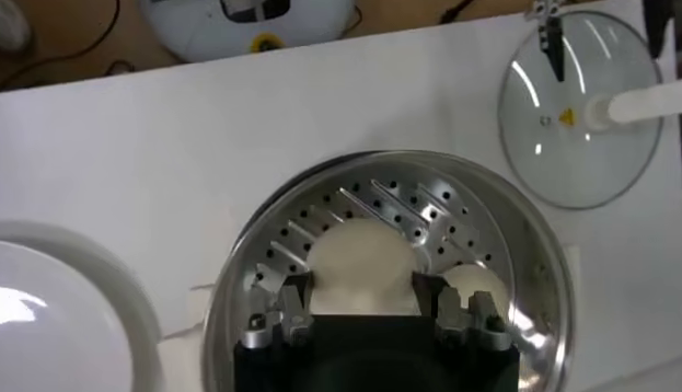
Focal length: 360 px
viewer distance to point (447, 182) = 34.1 cm.
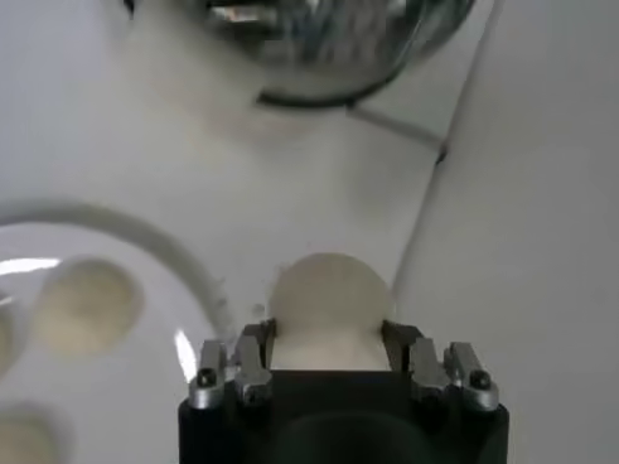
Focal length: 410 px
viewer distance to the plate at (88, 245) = 42.3 cm.
